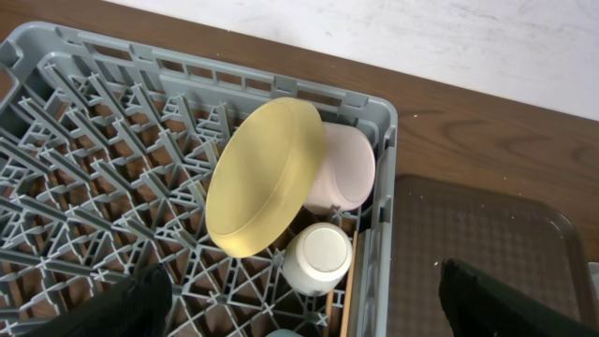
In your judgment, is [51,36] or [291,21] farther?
[291,21]

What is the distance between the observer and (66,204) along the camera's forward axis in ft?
1.26

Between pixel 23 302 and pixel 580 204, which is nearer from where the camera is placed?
pixel 23 302

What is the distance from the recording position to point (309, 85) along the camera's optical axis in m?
0.39

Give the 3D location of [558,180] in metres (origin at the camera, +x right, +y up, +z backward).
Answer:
(0.425, -0.018, -0.499)

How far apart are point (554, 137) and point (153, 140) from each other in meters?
0.67

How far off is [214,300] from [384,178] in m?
0.24

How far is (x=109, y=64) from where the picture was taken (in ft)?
1.41

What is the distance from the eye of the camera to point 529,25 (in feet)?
1.42

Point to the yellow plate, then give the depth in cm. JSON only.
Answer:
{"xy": [263, 173], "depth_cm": 28.7}

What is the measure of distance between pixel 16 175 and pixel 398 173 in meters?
0.52

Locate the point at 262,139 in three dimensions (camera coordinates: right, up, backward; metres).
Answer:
(-0.041, 0.031, -0.319)

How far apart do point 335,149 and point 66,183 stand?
0.35 m

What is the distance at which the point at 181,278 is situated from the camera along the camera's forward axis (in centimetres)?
36.0

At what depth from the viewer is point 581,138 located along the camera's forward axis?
0.54 metres

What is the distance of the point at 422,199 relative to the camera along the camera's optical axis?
0.45 meters

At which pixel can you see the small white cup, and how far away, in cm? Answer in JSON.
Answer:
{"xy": [320, 255], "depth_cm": 29.7}

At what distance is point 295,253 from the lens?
30.1 centimetres

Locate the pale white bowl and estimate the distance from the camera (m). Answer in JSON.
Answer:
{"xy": [345, 167], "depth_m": 0.345}

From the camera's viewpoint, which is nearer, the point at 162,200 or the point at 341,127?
the point at 341,127
